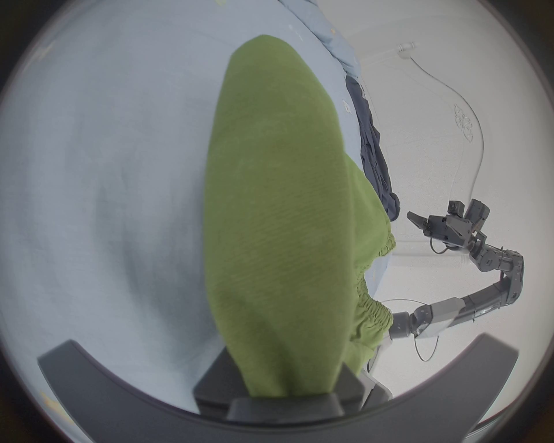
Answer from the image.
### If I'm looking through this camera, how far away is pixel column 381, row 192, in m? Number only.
0.375

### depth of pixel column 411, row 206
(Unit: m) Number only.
0.626

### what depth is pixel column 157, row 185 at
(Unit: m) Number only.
0.062

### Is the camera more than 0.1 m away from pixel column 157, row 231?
No

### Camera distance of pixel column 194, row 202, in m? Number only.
0.076

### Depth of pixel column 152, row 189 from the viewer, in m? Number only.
0.060

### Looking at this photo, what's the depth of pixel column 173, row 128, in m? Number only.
0.065

